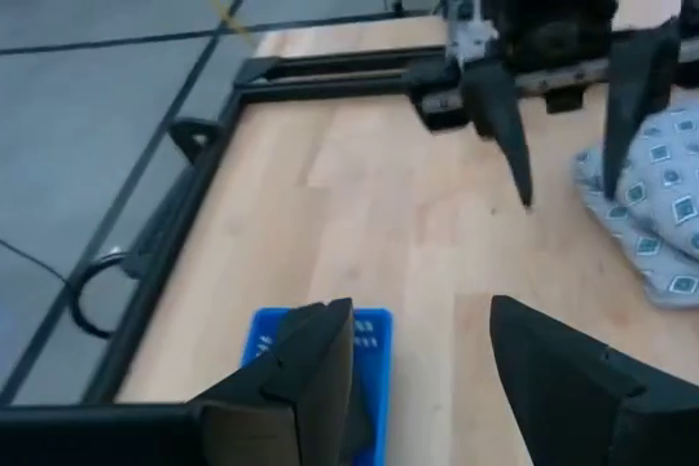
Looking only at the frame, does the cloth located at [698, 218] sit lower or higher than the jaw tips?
higher
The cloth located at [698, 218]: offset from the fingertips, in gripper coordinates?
8.9 inches right, 1.5 inches down, 8.1 inches forward
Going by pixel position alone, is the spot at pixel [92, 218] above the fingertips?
yes
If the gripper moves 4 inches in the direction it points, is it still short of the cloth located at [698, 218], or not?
yes
